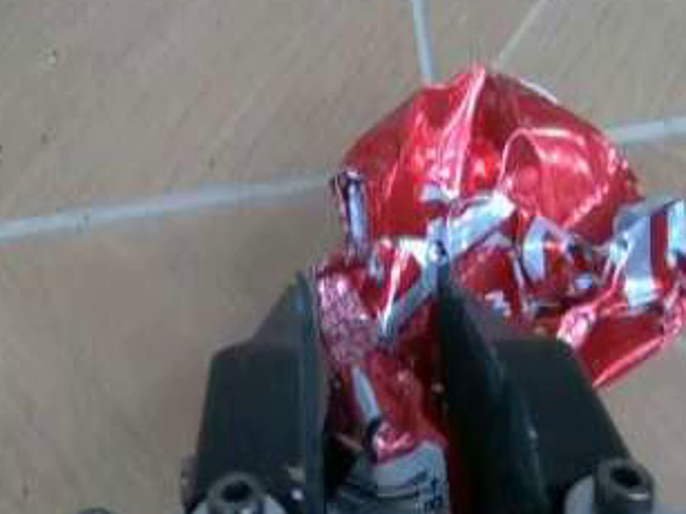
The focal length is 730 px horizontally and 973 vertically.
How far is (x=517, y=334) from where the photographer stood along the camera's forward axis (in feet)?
0.385

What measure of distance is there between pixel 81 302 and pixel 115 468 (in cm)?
3.7

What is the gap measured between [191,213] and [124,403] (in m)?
0.043

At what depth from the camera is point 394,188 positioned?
0.481ft

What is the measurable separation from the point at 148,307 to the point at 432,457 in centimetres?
9.2

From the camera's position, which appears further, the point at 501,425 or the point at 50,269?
the point at 50,269

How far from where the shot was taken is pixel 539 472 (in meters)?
0.095

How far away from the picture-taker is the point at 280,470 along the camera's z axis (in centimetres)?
9.6

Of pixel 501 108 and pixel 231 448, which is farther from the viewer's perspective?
pixel 501 108

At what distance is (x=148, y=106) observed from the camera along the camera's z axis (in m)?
0.208

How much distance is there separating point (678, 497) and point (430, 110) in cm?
8.1

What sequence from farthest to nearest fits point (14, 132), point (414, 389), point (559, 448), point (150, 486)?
point (14, 132) → point (150, 486) → point (414, 389) → point (559, 448)

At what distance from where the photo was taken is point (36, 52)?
22.0 centimetres

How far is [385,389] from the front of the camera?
125 mm

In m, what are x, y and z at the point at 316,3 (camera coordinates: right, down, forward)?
(-0.008, -0.056, 0.217)

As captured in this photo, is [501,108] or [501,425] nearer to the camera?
[501,425]

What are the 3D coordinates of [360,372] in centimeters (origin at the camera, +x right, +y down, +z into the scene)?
(0.3, 1.5, 12.8)

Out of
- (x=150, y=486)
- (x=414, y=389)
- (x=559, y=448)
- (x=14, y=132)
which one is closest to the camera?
(x=559, y=448)

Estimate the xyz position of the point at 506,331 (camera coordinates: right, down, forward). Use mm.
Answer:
(26, 9, 117)

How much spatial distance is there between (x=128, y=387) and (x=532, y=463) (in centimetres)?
11.0

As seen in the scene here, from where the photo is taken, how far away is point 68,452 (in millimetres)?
168

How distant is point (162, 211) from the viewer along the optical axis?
7.59 inches

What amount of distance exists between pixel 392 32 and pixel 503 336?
11.1cm
